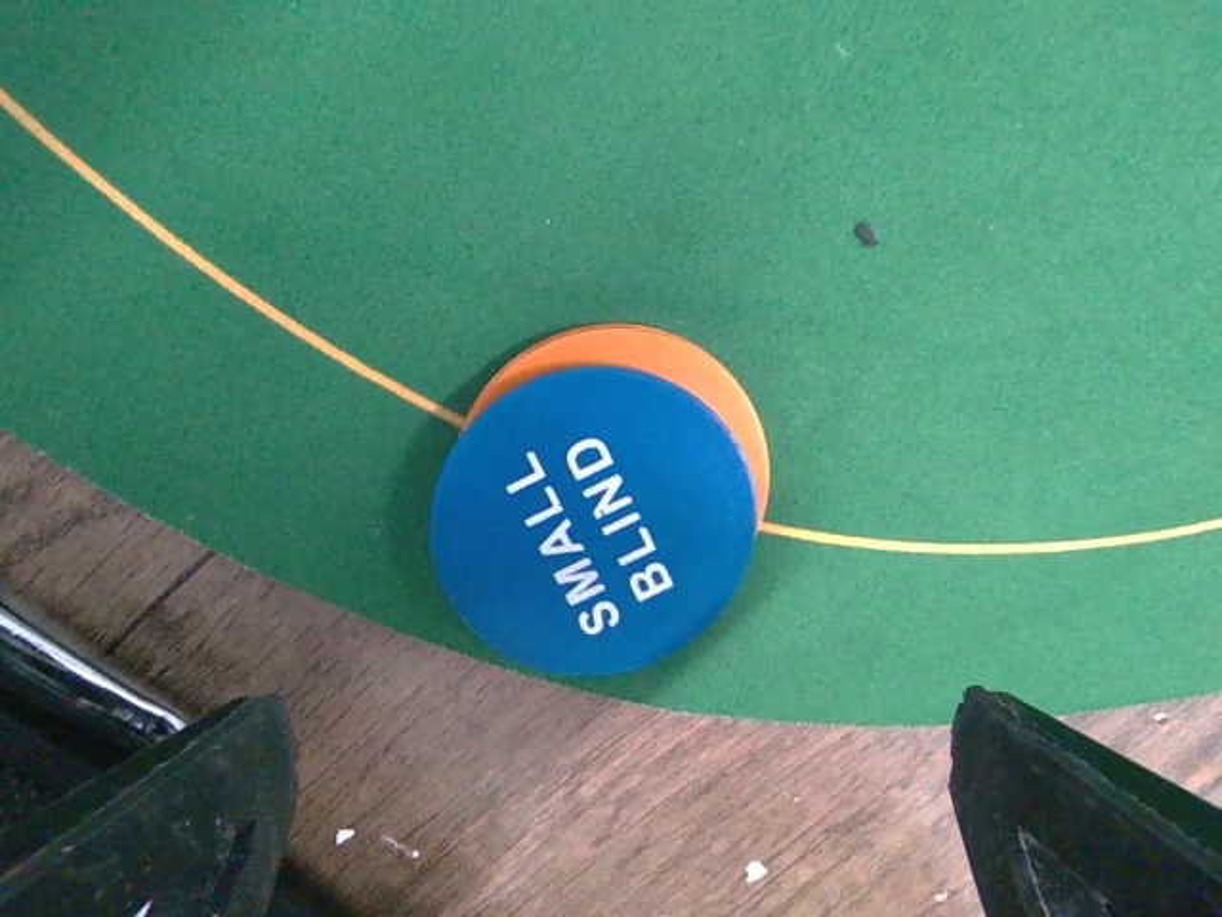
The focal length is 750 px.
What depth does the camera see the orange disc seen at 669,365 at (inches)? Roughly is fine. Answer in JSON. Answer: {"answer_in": 4}
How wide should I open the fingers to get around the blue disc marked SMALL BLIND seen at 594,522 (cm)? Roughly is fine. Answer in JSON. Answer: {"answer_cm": 5}
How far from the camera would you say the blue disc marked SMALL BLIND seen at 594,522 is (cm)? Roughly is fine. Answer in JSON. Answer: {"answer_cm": 11}
